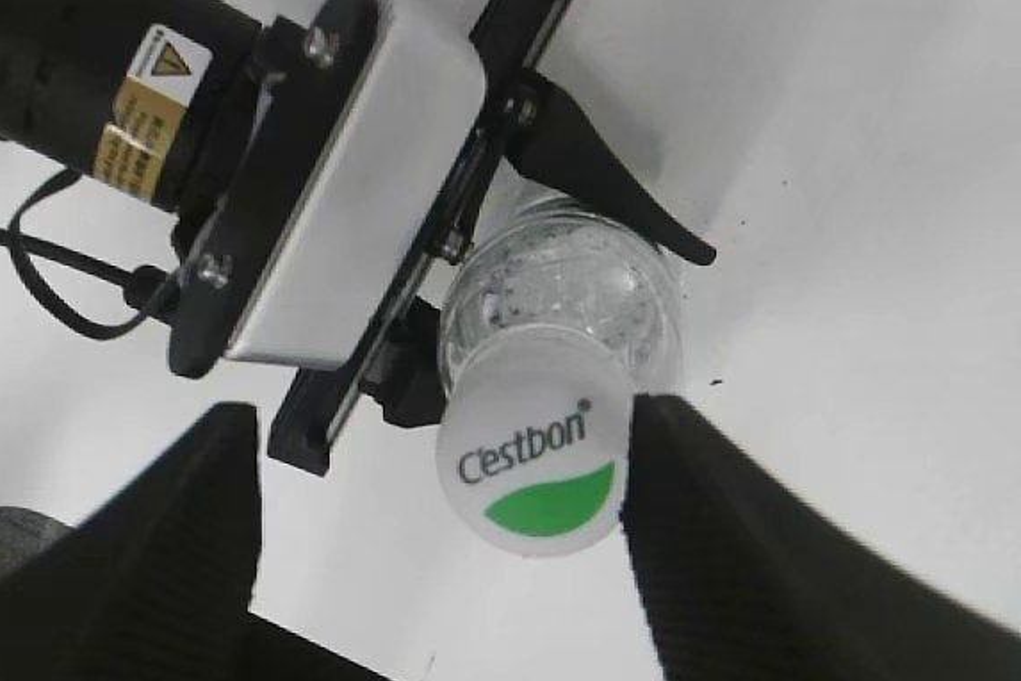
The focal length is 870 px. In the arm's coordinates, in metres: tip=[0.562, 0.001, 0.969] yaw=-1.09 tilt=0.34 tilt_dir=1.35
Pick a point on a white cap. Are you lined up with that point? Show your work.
White cap: pixel (531, 455)
Going straight down, the gripper lands at: (461, 438)
Gap right in the picture ~ 0.010 m
Gap up in the picture ~ -0.002 m
Picture right, in the arm's axes = (cos(yaw), sin(yaw)) = (cos(-1.09), sin(-1.09)) = (0.462, -0.887)
Picture up, in the arm's axes = (-sin(yaw), cos(yaw)) = (0.887, 0.462)
Move = gap right * picture right + gap up * picture up = 0.010 * (0.462, -0.887) + (-0.002) * (0.887, 0.462) = (0.003, -0.010) m
New position = tip + move = (0.562, 0.001) + (0.003, -0.010) = (0.565, -0.009) m
Length of the move = sqrt(0.003**2 + (-0.010)**2) = 0.010 m
Lined up (within 0.02 m)? 0.010 < 0.02, so yes
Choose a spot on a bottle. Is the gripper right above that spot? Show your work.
Bottle: pixel (531, 387)
Going straight down, the gripper lands at: (461, 438)
Gap right in the picture ~ 0.010 m
Gap up in the picture ~ 0.008 m
Picture right, in the arm's axes = (cos(yaw), sin(yaw)) = (cos(-1.09), sin(-1.09)) = (0.462, -0.887)
Picture up, in the arm's axes = (-sin(yaw), cos(yaw)) = (0.887, 0.462)
Move = gap right * picture right + gap up * picture up = 0.010 * (0.462, -0.887) + 0.008 * (0.887, 0.462) = (0.012, -0.005) m
New position = tip + move = (0.562, 0.001) + (0.012, -0.005) = (0.574, -0.004) m
Length of the move = sqrt(0.012**2 + (-0.005)**2) = 0.013 m
Lined up (within 0.02 m)? 0.013 < 0.02, so yes
